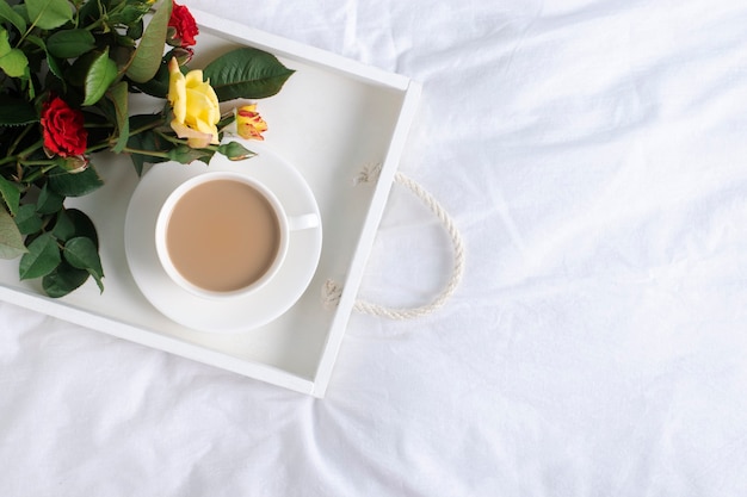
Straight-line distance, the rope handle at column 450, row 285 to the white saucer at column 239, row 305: 176 mm.
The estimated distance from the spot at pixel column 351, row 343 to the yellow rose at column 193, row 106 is 272 mm.
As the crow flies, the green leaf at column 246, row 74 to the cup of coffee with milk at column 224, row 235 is 121 mm.
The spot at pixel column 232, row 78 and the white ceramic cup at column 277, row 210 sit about 103 mm from each other.
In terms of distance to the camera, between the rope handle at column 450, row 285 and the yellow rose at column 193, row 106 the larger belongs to the rope handle.
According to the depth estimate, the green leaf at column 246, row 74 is 851 mm from the camera.
